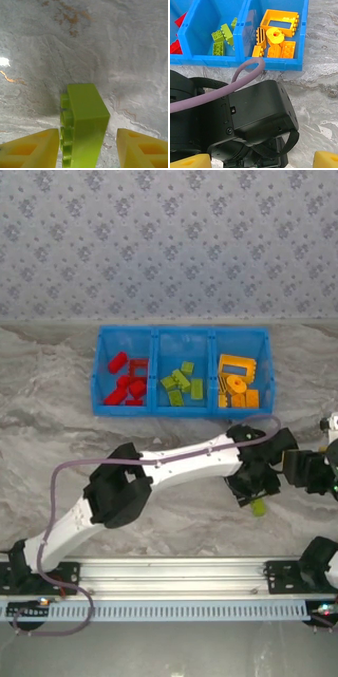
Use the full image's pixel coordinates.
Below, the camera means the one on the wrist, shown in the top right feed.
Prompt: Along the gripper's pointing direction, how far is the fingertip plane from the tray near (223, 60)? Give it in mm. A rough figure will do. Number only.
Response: 364

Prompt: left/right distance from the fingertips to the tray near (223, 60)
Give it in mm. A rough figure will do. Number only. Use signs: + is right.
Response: -93

